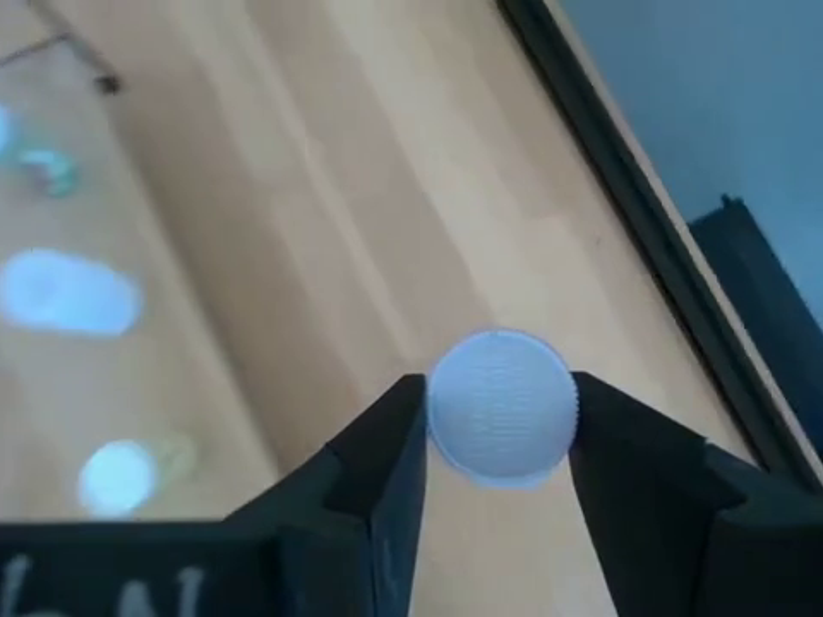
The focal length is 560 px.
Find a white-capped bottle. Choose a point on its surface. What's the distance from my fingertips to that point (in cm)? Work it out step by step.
Where the fingertips would meet: at (496, 398), depth ≈ 10.9 cm
White-capped bottle: at (503, 407), depth ≈ 9.5 cm
Ahead = object depth − fingertip depth = 9.5 − 10.9 = -1.4 cm
Right of the fingertips ≈ 0.0 cm
Down from the fingertips ≈ -0.1 cm
Total distance = √(ahead² + right² + down²) = √((-1.4)² + 0.0² + (-0.1)²) = 1.4 cm
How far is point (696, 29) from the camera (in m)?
1.270
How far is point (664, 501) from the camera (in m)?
0.068
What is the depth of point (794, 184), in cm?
124.3
